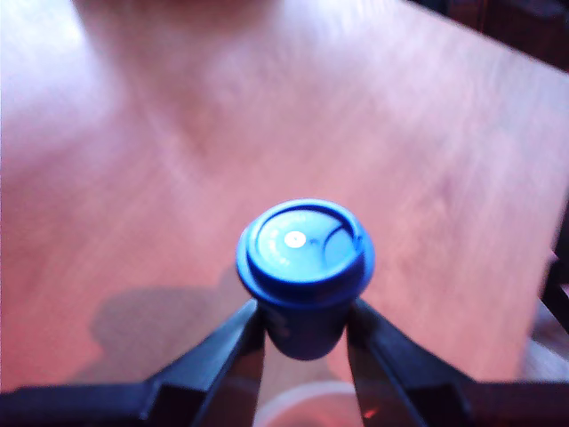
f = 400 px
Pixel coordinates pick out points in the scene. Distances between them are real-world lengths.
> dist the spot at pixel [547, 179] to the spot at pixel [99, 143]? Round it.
Estimated: 35 cm.
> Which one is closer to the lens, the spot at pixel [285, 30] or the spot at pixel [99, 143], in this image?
The closer one is the spot at pixel [99, 143].
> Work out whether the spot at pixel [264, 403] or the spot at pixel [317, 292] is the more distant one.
It would be the spot at pixel [264, 403].
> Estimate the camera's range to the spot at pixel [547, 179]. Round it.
The depth is 33 cm.
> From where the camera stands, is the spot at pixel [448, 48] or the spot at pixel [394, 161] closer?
Pretty sure it's the spot at pixel [394, 161].
